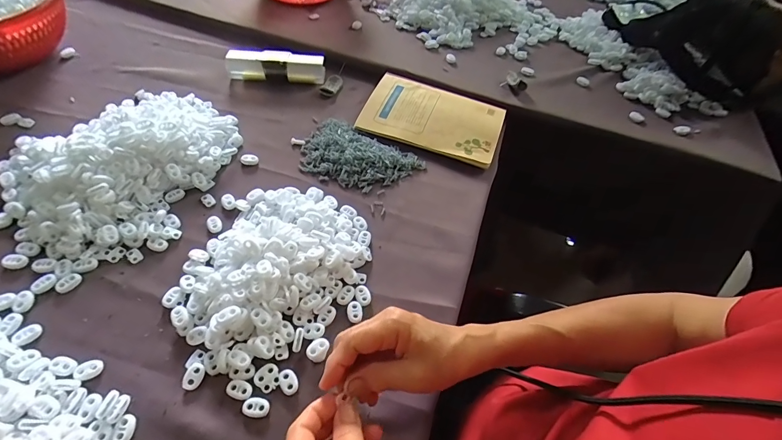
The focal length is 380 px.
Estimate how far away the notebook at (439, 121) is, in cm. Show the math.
Opposite edges: (367, 100), (498, 141)
True span ≈ 21.0 cm
Span in the image = √((498 − 367)² + (141 − 100)²) = 137 px
Depth = focal length × true span / span in the image = 380 × 21.0 / 137 = 58.2 cm
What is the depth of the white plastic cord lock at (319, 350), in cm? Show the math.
Opposite edges: (318, 338), (318, 363)
True span ≈ 2.4 cm
Span in the image = 363 − 338 = 25 px
Depth = focal length × true span / span in the image = 380 × 2.4 / 25 = 36.5 cm
